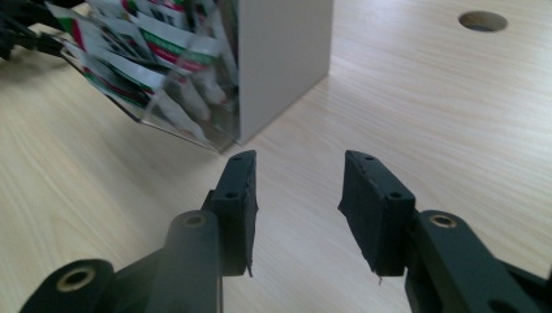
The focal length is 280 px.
What's the distance to the sachets seen at 156,59 from the camera position? A rough figure will do. Answer: 197 millimetres
Measure how far the surface at 63,141 and the sachets seen at 156,59 are from each other. A rough figure will do. Answer: 156 millimetres
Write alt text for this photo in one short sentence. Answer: A black two-fingered gripper reaches over a pale wooden table near a clear-sided container of small packets.
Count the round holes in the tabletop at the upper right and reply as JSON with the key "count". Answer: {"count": 1}
How far into the scene is the surface at 253,50, counting from the camera? A rough figure will do. Answer: 198 millimetres
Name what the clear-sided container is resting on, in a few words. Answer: A light wood-grain surface
